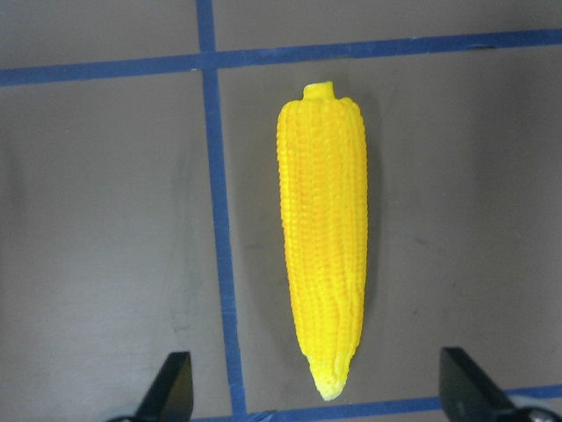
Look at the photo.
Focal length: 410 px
- vertical offset, wrist-cam image, gripper line to the corn seen at column 320, row 129
- Up by 97 millimeters.
- How much does the wrist need to advance for the fingertips to be even with the corn seen at column 320, row 129?
- ~67 millimeters.
- Left/right offset of the corn seen at column 320, row 129 with respect to the end effector?
- Right by 8 millimeters.
